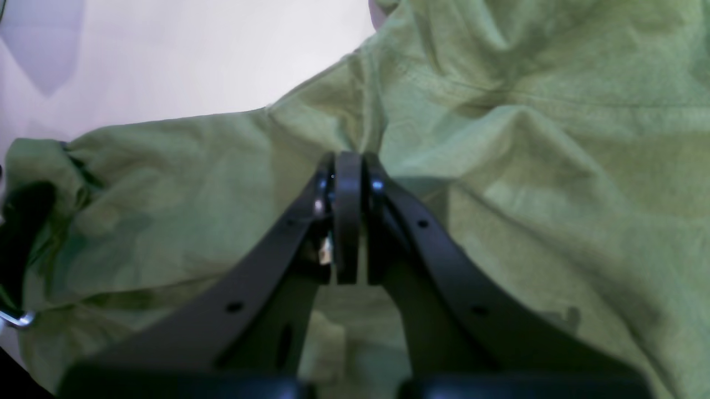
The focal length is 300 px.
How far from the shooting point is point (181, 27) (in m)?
0.202

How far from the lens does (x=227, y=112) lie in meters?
0.191

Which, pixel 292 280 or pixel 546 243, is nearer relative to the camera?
pixel 292 280

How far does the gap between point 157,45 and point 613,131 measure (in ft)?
0.908

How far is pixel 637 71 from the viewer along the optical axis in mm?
138

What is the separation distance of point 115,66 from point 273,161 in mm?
161

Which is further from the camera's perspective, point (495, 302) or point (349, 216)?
point (349, 216)

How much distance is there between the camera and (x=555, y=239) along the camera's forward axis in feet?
0.443

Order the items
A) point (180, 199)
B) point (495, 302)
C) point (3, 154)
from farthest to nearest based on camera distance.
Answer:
point (3, 154)
point (180, 199)
point (495, 302)

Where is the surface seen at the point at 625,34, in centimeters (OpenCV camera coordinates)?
(12.5, -7.6, 13.8)

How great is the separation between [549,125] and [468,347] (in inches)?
4.86

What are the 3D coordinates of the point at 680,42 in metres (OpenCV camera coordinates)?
(0.145, -0.070, 0.132)

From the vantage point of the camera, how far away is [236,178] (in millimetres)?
176

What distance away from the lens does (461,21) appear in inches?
5.88

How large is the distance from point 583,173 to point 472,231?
53 millimetres

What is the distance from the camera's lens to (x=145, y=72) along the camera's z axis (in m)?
0.214

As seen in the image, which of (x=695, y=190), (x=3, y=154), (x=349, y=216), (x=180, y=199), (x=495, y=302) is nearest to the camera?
(x=495, y=302)

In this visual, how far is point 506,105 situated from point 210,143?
0.537 ft

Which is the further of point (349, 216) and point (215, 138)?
point (215, 138)

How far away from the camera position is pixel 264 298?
0.196 ft

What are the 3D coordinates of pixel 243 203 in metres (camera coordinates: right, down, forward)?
(-0.064, 0.002, 0.175)

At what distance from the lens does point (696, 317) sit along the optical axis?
0.432 feet

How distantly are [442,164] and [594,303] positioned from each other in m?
0.092
